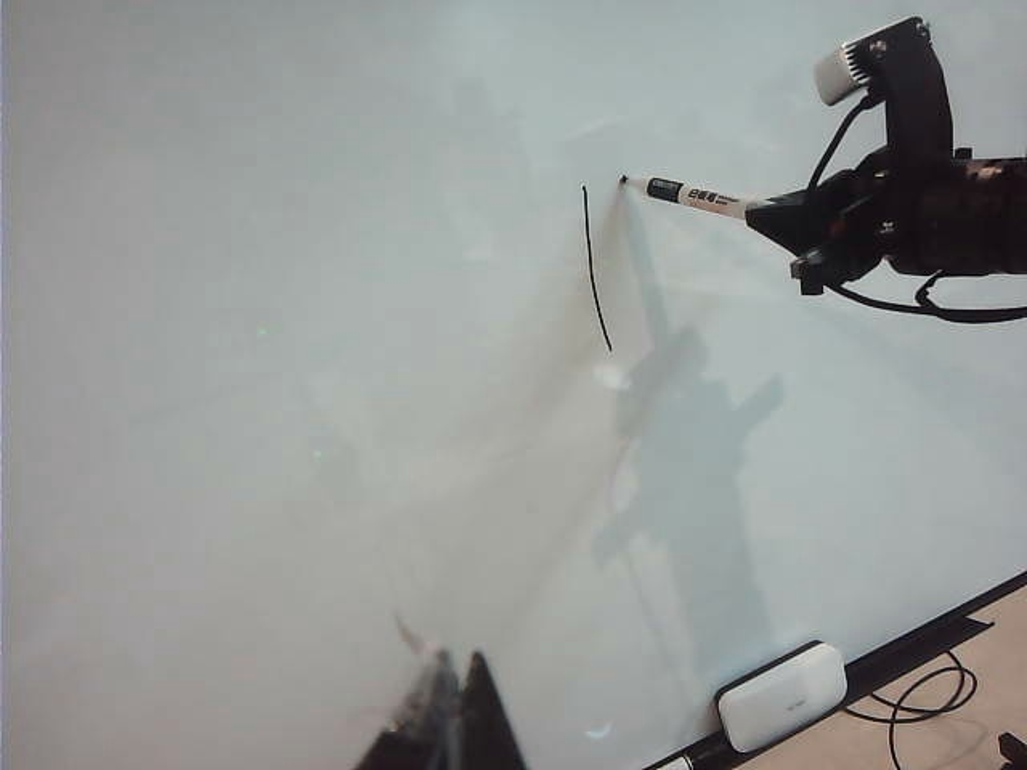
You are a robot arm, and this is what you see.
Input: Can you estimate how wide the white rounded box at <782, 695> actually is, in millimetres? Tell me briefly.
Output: About 66 mm, judging by the image.
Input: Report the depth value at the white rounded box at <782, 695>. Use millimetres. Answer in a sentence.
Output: Its depth is about 680 mm.
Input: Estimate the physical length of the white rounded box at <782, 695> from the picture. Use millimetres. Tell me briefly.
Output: Around 135 mm long.
